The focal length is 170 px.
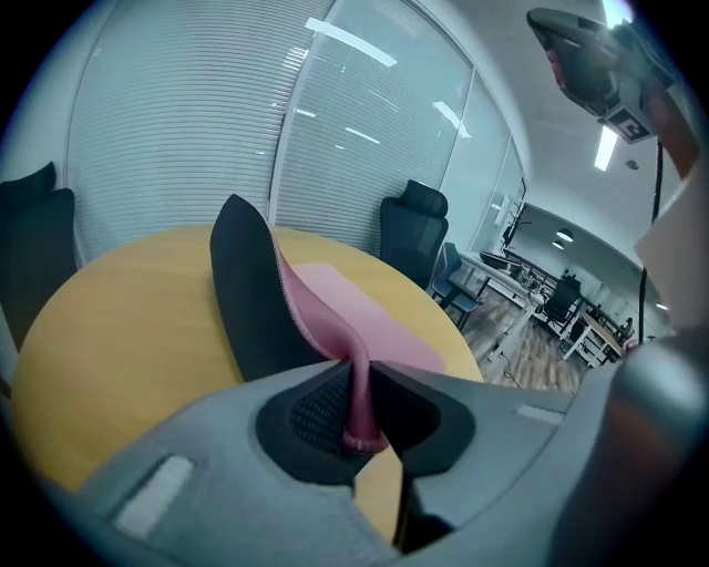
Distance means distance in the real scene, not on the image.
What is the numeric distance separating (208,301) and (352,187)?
32.70 inches

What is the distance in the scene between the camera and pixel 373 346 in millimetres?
258

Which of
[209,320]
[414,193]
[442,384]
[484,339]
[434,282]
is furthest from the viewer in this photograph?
[484,339]

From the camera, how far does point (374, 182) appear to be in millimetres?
869

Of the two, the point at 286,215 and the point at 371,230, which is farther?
the point at 371,230

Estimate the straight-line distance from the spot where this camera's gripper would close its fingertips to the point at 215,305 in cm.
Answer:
27.6

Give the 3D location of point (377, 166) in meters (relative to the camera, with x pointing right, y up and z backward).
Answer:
(0.115, 0.629, -0.822)

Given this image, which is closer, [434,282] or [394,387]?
[394,387]

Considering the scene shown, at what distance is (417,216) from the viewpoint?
101.7 centimetres

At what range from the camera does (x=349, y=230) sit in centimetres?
96.0

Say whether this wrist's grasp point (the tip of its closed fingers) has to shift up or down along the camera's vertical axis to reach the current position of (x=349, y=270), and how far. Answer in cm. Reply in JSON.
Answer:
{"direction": "up", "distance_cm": 8.0}

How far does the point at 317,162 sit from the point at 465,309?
1471 mm

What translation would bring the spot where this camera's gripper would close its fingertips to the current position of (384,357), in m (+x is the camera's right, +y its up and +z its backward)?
(0.036, -0.066, -0.133)

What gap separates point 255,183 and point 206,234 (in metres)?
0.303

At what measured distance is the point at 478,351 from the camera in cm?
146.9

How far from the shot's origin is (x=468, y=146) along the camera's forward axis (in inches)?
40.38

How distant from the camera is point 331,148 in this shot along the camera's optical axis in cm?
66.5

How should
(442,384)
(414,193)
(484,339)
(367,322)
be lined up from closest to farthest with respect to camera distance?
1. (442,384)
2. (367,322)
3. (414,193)
4. (484,339)

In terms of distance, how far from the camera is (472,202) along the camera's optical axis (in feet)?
4.705

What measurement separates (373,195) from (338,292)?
0.767 metres

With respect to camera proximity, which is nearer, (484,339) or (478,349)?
(478,349)

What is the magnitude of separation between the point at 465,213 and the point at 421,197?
2.905ft

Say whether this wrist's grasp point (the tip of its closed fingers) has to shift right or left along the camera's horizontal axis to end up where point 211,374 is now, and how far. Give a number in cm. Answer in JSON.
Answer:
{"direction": "left", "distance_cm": 17.9}

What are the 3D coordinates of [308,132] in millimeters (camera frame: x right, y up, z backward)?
(-210, 647, -576)

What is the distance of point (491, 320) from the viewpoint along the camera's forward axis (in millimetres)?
2102

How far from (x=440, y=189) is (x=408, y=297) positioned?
1.147 meters

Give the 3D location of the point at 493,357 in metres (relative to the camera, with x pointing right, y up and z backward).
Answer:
(1.398, -0.793, -1.336)
